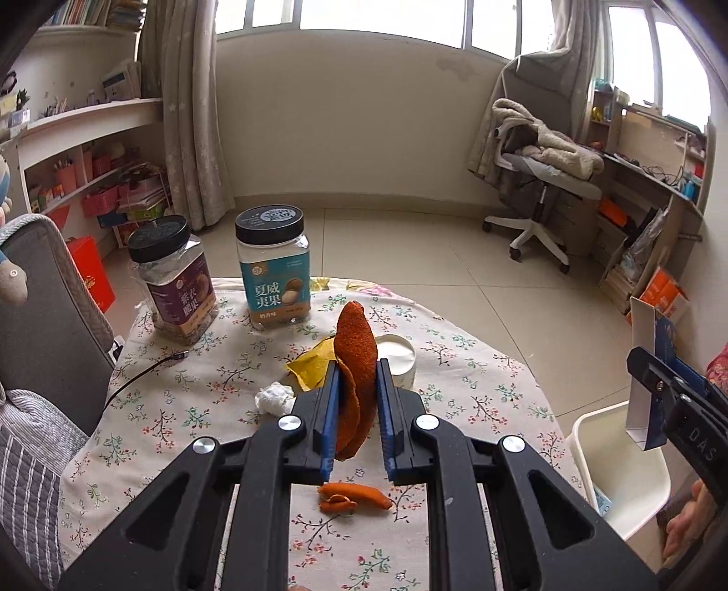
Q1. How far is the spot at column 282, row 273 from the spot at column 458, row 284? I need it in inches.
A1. 32.3 inches

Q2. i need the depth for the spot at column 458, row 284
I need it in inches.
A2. 40.1 inches

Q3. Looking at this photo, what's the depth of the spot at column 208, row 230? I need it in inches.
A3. 50.0 inches

